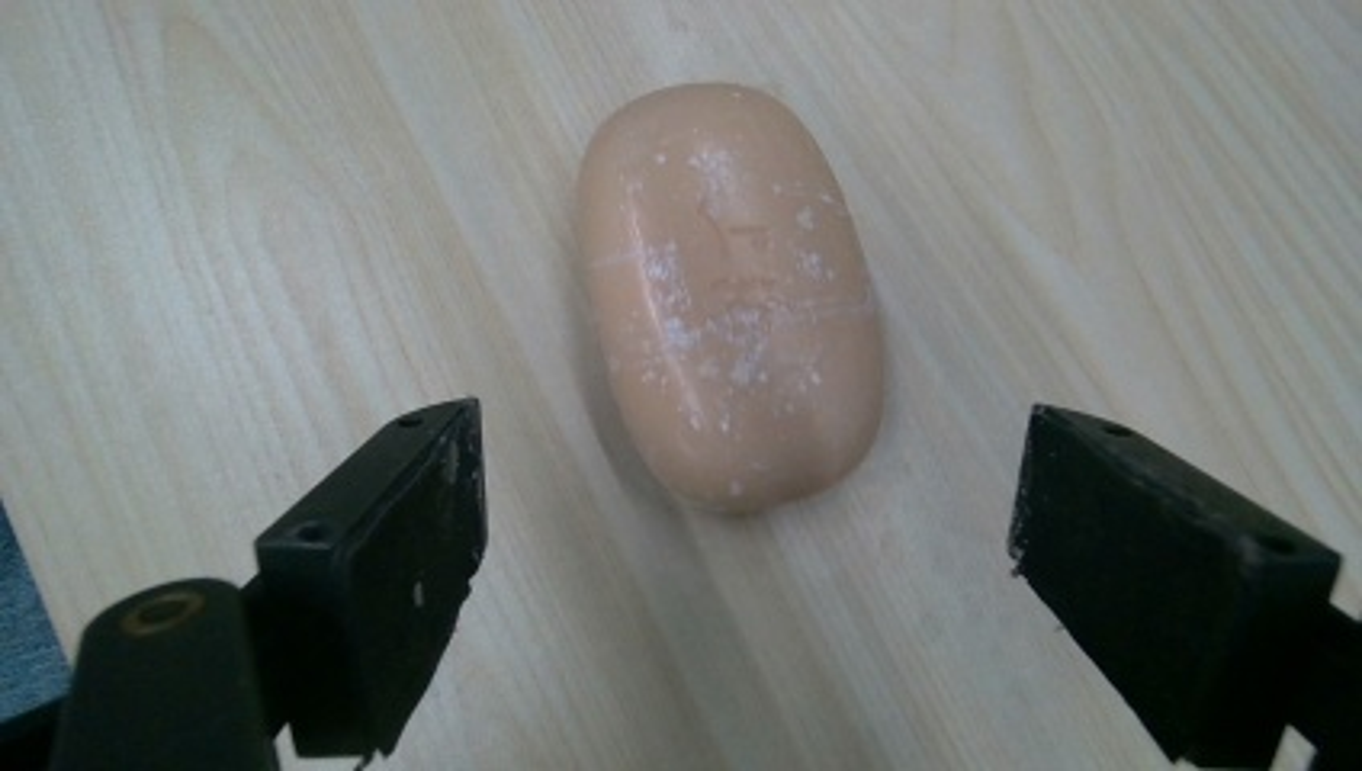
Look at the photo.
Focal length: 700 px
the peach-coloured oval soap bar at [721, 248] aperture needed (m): 0.06
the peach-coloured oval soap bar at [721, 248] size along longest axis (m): 0.09
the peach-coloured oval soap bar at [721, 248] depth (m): 0.14
